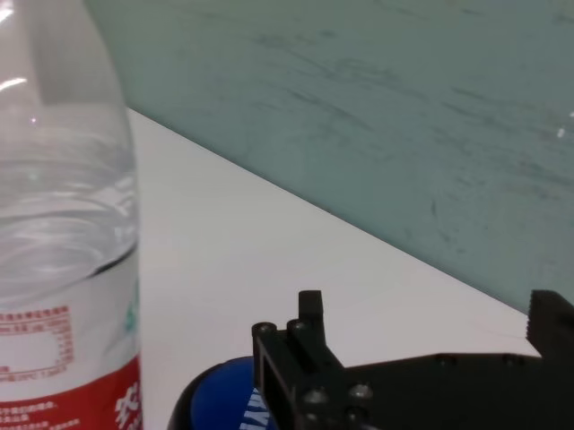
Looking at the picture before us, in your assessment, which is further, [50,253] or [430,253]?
[430,253]

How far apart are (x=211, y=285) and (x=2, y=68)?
0.799 ft

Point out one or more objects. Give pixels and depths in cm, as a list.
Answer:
- button (221, 399): 23.6 cm
- bottle (64, 225): 14.3 cm

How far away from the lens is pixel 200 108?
0.685m

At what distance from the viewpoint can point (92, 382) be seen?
6.43 inches

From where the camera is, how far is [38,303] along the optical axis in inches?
5.69

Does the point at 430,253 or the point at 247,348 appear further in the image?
the point at 430,253

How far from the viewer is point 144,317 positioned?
1.147 feet

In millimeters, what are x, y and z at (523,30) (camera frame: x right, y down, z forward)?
(146, -123, 350)

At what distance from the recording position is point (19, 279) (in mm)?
141

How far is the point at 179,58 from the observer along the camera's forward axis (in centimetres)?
69.8

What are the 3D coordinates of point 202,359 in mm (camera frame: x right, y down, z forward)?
(-54, 79, 315)

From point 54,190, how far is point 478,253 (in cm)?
33.8

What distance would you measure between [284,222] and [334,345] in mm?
181

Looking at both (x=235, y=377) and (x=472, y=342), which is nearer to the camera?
(x=235, y=377)

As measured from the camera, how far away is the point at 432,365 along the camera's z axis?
118mm

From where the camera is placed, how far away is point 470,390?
0.362ft

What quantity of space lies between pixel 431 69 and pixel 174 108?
0.427m
